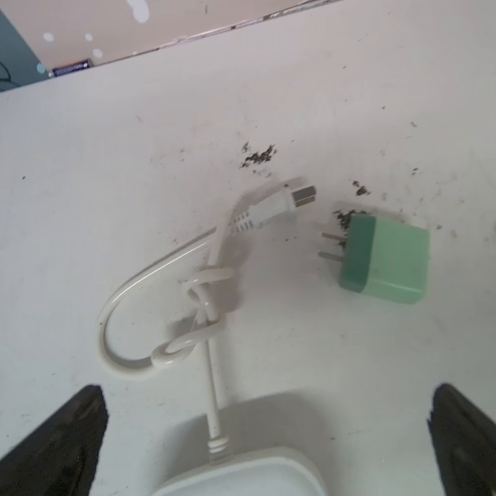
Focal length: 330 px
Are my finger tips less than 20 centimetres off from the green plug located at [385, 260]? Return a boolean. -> true
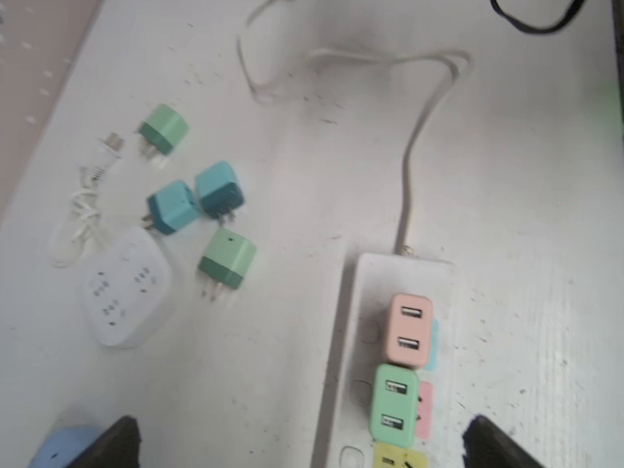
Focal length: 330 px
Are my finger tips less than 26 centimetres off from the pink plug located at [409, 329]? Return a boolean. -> true
